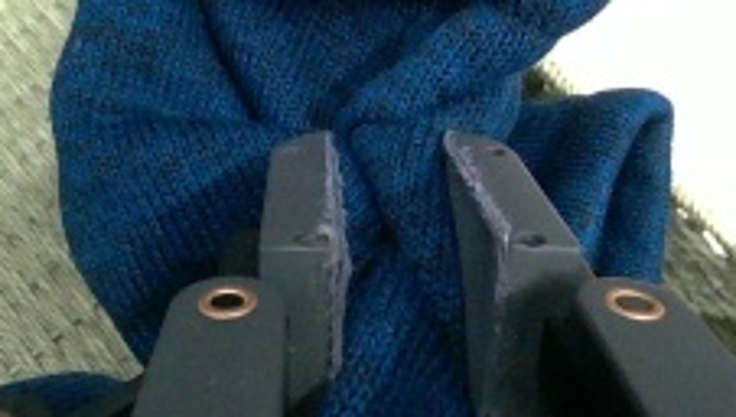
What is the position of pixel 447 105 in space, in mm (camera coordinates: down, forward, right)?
(-17, 117, 13)

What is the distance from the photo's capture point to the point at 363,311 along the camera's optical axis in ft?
0.31

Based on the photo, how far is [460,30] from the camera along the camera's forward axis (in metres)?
0.11

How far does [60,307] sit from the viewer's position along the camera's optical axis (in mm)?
307

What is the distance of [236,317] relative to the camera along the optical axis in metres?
0.07

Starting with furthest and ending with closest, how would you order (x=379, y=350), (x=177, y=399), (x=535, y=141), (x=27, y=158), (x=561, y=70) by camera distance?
(x=27, y=158) → (x=561, y=70) → (x=535, y=141) → (x=379, y=350) → (x=177, y=399)

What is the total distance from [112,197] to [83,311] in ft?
0.74

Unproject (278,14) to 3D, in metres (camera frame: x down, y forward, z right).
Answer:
(-0.036, 0.127, -0.017)

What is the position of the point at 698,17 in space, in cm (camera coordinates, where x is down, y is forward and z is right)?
(-9.9, 36.8, 17.1)

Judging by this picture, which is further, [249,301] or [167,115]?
[167,115]

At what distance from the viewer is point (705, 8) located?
0.37 meters

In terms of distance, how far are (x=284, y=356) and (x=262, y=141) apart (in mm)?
55

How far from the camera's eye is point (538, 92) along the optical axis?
0.758 ft

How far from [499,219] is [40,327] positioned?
0.910 ft

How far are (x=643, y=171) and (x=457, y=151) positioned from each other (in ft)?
0.16

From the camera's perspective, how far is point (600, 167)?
11.9 centimetres

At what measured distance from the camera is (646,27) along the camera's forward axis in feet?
1.20

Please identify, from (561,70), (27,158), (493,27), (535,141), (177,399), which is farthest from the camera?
(27,158)

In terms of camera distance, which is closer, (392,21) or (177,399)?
(177,399)

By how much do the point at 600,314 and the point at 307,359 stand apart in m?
0.03

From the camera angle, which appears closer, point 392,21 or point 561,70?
point 392,21

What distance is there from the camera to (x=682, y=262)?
25.4 cm

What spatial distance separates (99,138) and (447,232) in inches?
2.28
